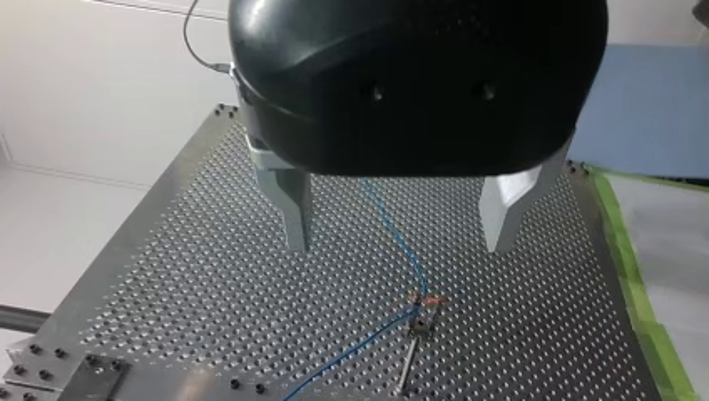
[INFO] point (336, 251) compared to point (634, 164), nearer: point (336, 251)
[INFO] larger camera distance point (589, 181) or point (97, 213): point (97, 213)
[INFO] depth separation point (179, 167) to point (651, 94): 11.6 in
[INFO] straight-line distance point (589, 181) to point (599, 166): 3.7 in
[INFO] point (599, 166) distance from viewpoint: 44.2 in
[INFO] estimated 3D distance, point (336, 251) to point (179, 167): 13.8 in
